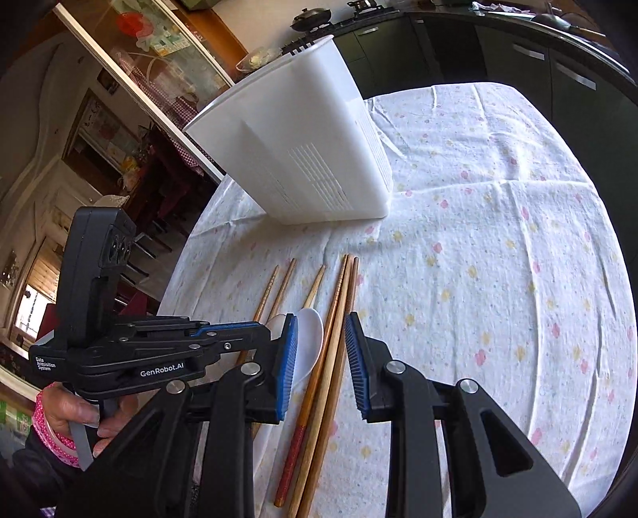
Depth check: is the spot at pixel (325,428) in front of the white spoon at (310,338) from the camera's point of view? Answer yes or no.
yes

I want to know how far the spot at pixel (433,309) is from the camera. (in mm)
Roughly 156 millimeters from the viewpoint.

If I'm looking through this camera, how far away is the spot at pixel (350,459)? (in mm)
The spot at pixel (350,459) sits about 126 millimeters away.

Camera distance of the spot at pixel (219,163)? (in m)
Somewhere near 0.205 meters.

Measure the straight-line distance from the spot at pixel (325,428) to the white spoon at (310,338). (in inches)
roughly 2.8 inches

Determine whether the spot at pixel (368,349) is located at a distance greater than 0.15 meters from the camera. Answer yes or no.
no

